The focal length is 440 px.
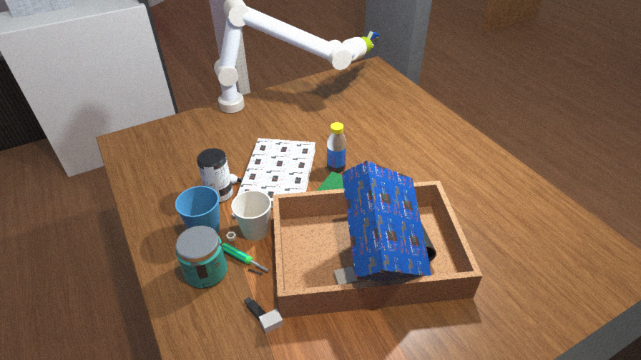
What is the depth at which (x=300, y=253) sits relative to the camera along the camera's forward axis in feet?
3.131

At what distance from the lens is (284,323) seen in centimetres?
84.0

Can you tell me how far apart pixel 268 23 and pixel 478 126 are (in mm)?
1534

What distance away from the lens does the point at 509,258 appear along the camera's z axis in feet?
3.103

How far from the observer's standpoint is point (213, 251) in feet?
2.784

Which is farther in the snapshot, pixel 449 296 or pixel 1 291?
pixel 1 291

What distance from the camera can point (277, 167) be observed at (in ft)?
3.702

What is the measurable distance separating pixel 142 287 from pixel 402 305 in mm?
523

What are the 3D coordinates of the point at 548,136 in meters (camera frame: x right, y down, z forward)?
(1.167, -0.222, 2.279)

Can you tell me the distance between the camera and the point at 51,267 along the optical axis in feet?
5.612

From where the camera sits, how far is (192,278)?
0.871 meters

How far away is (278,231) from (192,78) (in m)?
2.083

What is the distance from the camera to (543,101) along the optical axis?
251.8 cm

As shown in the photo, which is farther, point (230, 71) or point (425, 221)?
point (230, 71)

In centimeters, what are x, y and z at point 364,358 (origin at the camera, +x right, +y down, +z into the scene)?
(7.8, 31.7, 78.9)

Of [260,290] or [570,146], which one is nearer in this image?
[260,290]

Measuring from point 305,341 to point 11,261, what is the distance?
149.7cm
